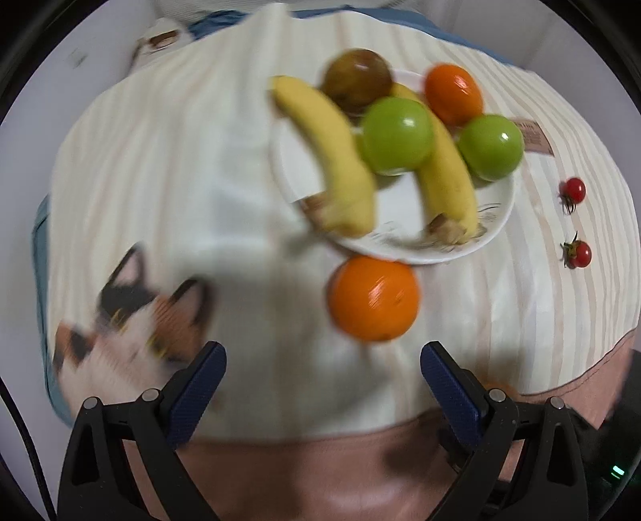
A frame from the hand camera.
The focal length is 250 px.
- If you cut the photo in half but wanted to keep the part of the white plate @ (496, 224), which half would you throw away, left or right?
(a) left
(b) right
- a
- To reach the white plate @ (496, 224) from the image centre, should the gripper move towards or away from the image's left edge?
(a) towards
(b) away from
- b
